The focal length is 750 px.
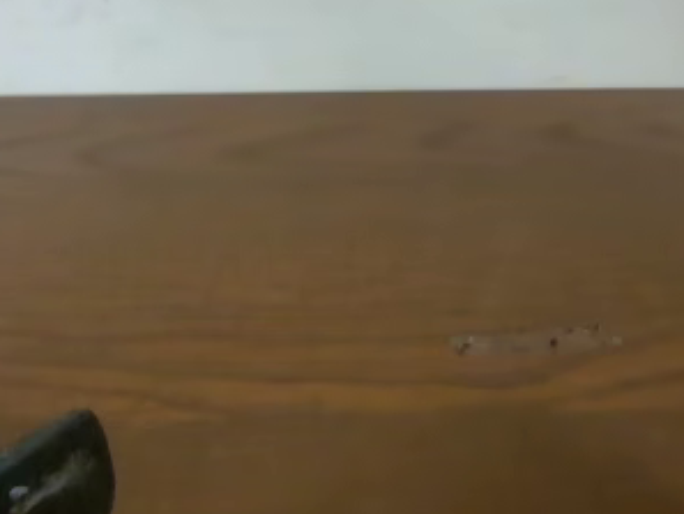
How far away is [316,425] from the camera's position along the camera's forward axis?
0.327 metres

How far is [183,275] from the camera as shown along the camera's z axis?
1.391 ft

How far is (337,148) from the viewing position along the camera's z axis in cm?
53.4

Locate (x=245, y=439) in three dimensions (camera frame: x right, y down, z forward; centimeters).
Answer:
(-3.8, 7.5, 32.5)

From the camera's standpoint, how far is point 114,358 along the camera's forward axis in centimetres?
37.5

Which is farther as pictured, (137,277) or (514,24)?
(514,24)

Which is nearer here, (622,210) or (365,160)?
(622,210)

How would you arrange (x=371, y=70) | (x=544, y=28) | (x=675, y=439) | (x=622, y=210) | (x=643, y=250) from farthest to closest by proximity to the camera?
(x=371, y=70)
(x=544, y=28)
(x=622, y=210)
(x=643, y=250)
(x=675, y=439)

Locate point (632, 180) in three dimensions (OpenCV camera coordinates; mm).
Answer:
(191, -50, 468)

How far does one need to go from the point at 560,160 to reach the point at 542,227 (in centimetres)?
8.6

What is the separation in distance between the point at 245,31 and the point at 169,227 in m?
0.201

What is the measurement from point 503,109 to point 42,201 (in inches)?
12.80

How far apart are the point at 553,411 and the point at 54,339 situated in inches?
9.47

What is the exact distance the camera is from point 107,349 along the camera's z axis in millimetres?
380

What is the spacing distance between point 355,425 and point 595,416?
10.3cm

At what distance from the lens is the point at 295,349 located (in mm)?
368

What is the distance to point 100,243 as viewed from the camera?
45.7 cm

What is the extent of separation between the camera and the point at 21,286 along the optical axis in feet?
1.408

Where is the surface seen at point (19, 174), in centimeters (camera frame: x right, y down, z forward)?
(-20.9, -5.6, 53.4)

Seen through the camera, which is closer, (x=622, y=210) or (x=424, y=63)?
(x=622, y=210)

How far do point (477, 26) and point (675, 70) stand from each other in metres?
0.166

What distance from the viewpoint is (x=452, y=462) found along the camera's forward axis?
0.302 metres

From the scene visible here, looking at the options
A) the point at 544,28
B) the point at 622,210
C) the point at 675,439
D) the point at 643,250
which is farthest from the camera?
the point at 544,28
